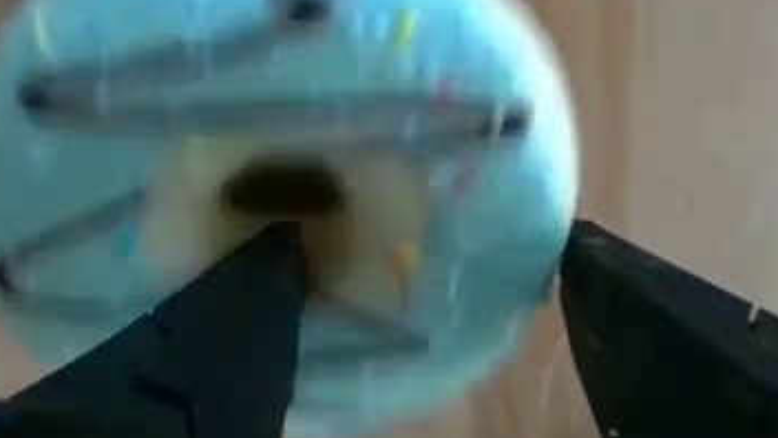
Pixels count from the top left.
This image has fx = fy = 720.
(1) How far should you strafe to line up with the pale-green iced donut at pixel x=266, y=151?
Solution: 2.4 centimeters left
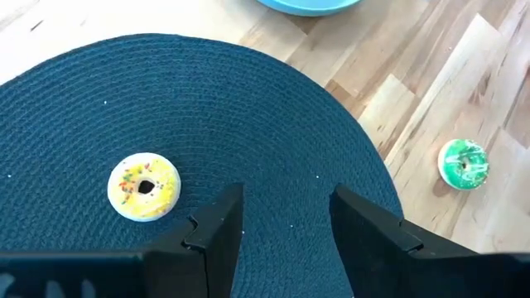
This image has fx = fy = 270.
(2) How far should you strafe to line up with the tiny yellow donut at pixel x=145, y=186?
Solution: 10.2 centimeters left
